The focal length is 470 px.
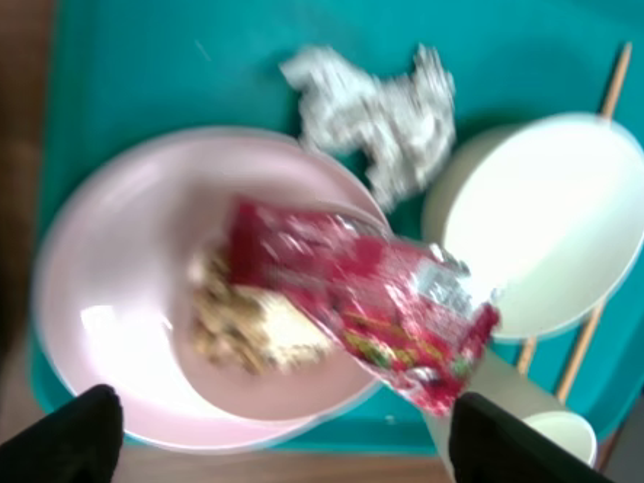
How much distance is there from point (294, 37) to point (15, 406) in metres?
0.249

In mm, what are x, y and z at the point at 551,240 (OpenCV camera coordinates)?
(137, 0, 292)

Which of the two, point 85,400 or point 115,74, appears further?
point 115,74

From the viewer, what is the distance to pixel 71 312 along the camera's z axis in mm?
223

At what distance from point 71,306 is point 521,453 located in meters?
0.214

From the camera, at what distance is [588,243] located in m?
0.279

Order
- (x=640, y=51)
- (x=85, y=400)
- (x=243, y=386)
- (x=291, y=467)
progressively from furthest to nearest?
1. (x=291, y=467)
2. (x=640, y=51)
3. (x=243, y=386)
4. (x=85, y=400)

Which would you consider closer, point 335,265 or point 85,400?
point 85,400

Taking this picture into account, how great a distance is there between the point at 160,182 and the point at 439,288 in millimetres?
137

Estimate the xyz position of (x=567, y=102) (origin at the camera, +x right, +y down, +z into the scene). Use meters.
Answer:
(0.137, -0.078, 0.273)

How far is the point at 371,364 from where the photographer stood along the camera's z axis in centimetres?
21.7

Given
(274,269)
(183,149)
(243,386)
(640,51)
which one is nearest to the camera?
(274,269)

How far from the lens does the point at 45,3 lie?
19.0 centimetres

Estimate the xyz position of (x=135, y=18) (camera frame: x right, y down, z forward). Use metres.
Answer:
(-0.081, -0.097, 0.198)

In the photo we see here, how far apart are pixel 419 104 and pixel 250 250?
0.108 metres

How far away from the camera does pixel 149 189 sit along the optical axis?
213 mm

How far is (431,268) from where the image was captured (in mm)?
217

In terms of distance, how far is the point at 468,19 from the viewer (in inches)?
9.45

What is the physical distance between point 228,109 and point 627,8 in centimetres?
21.2

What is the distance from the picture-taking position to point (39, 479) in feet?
0.203

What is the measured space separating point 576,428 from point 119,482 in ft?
0.877

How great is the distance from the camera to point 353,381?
0.250 meters
